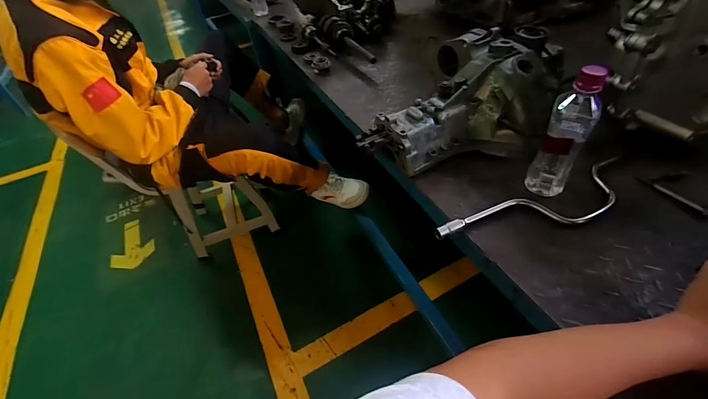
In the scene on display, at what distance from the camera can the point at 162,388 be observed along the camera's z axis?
3.581ft

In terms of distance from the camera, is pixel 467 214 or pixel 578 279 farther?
pixel 467 214

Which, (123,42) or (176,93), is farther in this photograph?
(176,93)

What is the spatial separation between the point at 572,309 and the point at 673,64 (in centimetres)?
40.2

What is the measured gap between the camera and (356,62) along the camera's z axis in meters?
0.964

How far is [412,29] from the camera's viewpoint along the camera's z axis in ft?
3.598

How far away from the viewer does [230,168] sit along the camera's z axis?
0.832 metres

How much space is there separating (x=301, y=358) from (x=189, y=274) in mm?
655

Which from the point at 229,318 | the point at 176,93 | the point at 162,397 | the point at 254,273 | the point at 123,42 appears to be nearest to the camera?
the point at 123,42

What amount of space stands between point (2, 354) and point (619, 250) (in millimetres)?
1942

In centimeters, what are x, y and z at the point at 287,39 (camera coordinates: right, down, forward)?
(-23.0, -55.5, 113.8)

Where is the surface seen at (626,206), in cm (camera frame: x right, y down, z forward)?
(47.3, 1.3, 57.0)

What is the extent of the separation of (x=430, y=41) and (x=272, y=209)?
3.039ft

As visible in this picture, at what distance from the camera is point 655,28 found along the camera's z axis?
47.9 cm

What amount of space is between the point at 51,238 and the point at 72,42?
139.2cm

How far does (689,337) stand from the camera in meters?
0.315

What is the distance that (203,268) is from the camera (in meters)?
1.433

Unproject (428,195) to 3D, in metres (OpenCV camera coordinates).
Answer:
(0.128, -0.007, 0.566)

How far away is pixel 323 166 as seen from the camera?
96.8 centimetres

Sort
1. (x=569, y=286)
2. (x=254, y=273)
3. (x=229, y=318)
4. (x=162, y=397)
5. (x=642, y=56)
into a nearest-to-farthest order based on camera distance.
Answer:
(x=569, y=286), (x=642, y=56), (x=162, y=397), (x=229, y=318), (x=254, y=273)

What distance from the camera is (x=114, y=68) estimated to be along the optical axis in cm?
80.1

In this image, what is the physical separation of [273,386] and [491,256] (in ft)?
2.921

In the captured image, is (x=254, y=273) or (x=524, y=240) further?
(x=254, y=273)
